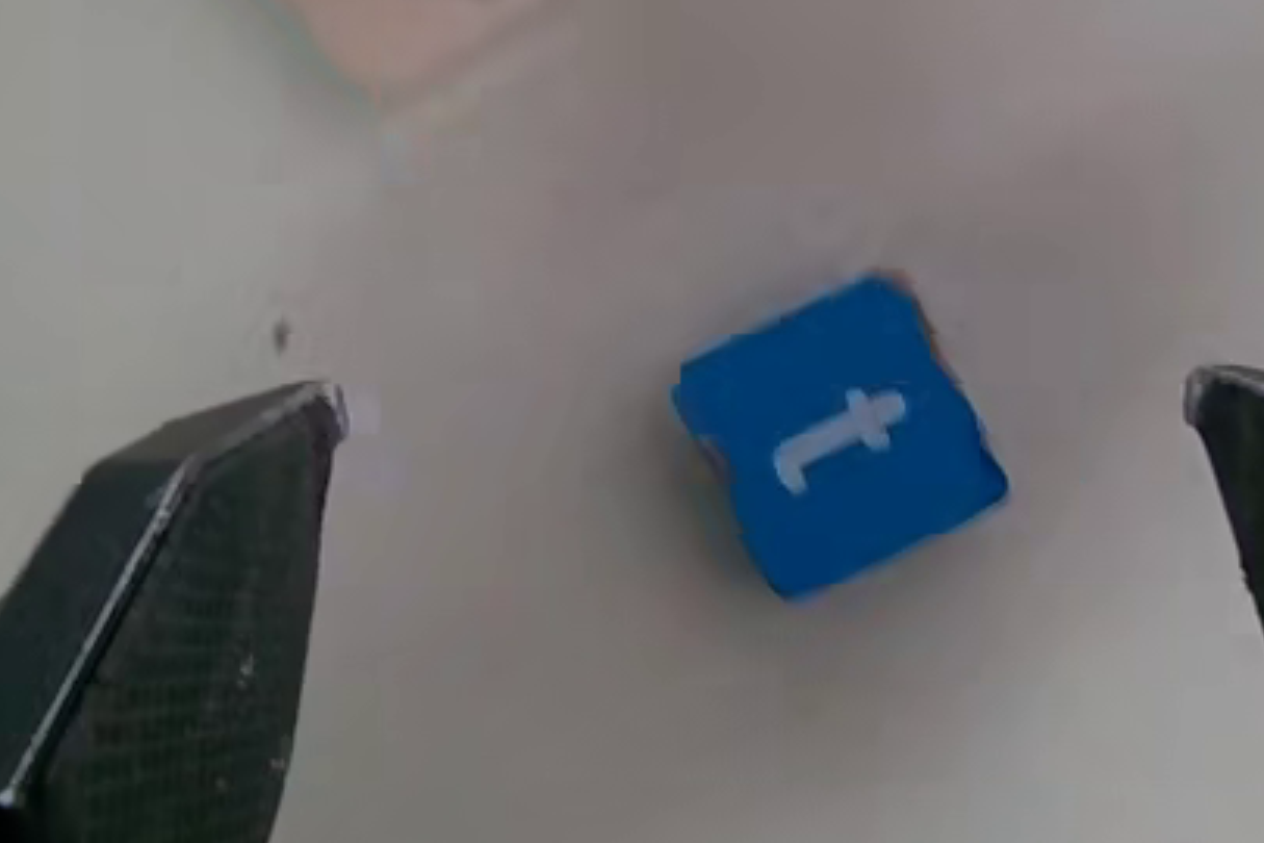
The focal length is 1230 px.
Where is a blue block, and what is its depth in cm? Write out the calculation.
Location: (844, 435)
Opposite edges: (781, 322), (897, 554)
Span in pixels = √((897 − 781)² + (554 − 322)²) = 259 px
Real span ≈ 2.9 cm
Distance = focal length × real span ÷ span in pixels = 1230 × 2.9 ÷ 259 = 13.8 cm
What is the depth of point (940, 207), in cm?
15.1
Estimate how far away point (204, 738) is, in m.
0.07
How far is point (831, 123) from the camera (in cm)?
15.3
